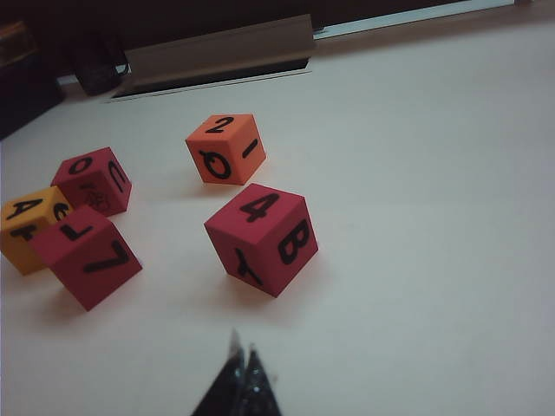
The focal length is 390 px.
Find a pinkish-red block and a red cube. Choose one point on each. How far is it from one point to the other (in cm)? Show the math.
Pinkish-red block: pixel (261, 234), depth ≈ 24.3 cm
Red cube: pixel (91, 179), depth ≈ 37.7 cm
Gap in the image plane ≈ 17.4 cm
Depth gap = 37.7 - 24.3 = 13.4 cm
Straight-line distance = sqrt(gap in the image plane^2 + depth gap^2) = sqrt(17.4^2 + 13.4^2) = 22.0 cm
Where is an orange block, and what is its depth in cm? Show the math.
Pixel: (226, 149)
Edge pixels: (194, 160), (260, 139)
Size in the image = sqrt((260 - 194)^2 + (160 - 139)^2) = 69 px
True size ≈ 6.9 cm
Depth = focal length * true size / size in the image = 390 * 6.9 / 69 = 39.0 cm
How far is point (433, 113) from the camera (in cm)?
40.8
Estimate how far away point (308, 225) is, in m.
0.27
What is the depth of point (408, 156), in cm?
35.9
